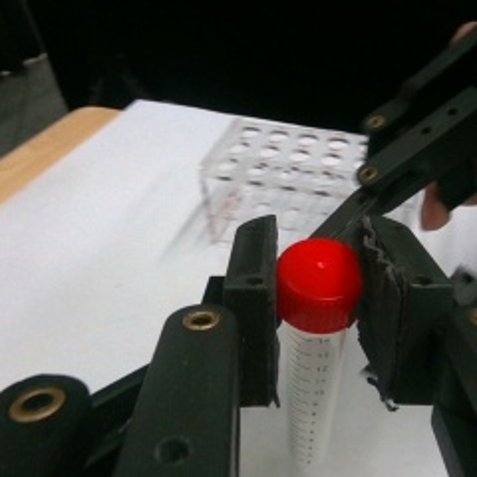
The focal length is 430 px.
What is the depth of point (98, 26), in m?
1.235
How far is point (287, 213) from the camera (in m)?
0.316
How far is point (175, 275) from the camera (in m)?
0.330
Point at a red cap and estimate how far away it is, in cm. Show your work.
Pixel: (320, 283)
Endpoints: (318, 239), (318, 332)
Span in pixels = 332 − 239 = 93 px
Real span ≈ 2.0 cm
Distance from the camera = focal length × real span ÷ span in pixels = 430 × 2.0 ÷ 93 = 9.2 cm
